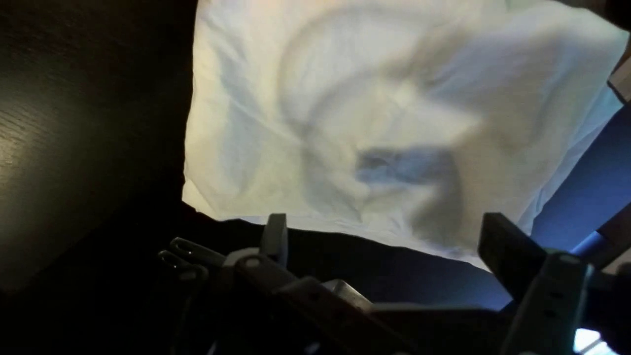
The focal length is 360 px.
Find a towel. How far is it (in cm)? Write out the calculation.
Position in the image: (345, 99)
Opposite edges: (191, 106), (591, 141)
Span in pixels = sqrt((591 - 191)^2 + (141 - 106)^2) = 402 px
Physical span: about 37.2 cm
Depth = focal length * physical span / span in pixels = 360 * 37.2 / 402 = 33.3 cm
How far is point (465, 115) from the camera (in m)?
0.32
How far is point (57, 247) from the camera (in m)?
0.36
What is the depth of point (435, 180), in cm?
34.5
